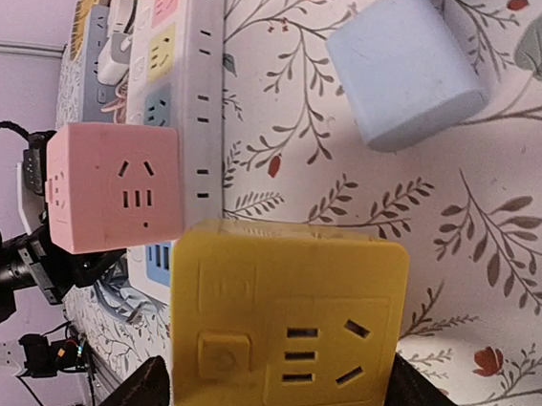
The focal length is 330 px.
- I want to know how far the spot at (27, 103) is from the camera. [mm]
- Roughly 693 mm.
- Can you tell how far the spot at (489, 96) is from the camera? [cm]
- Approximately 8.8 cm.
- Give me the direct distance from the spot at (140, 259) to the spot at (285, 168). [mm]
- roughly 117 mm
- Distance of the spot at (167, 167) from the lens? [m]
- Estimated at 0.158 m.
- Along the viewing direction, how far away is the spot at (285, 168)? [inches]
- It's about 6.1 in away.
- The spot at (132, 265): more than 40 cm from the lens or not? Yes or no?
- No
